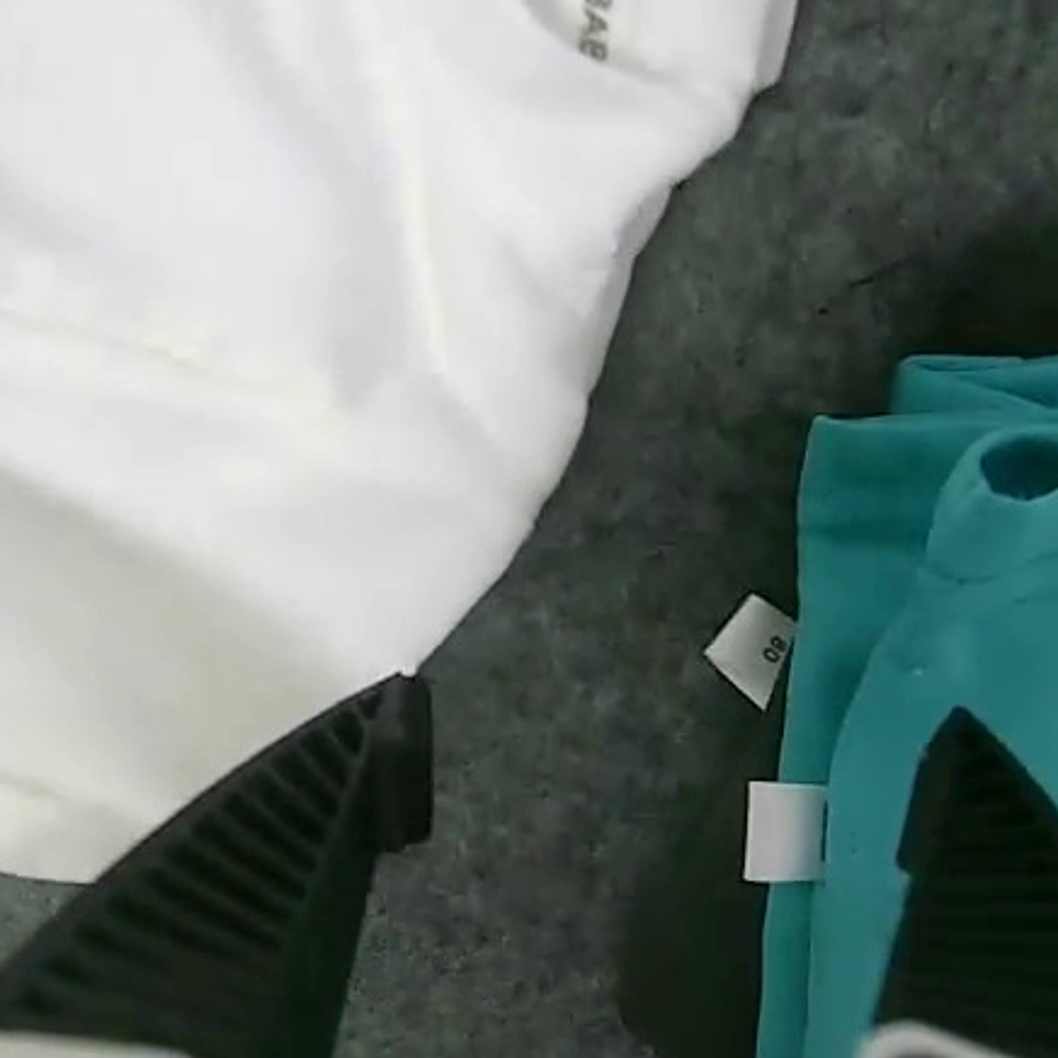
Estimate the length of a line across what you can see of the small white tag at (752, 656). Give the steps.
Physical size ≈ 1.4 cm
Edge pixels: (733, 681), (785, 616)
Size in the image = √((785 - 733)² + (681 - 616)²) = 83 px
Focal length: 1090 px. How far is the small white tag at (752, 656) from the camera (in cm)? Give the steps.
Depth = focal length · physical size / size in the image = 1090 · 1.4 / 83 = 18.4 cm
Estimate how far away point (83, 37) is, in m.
0.160
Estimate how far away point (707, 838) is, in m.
0.195
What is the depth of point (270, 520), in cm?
17.8
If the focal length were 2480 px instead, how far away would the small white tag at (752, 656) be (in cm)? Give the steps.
Depth = focal length · physical size / size in the image = 2480 · 1.4 / 83 = 41.8 cm
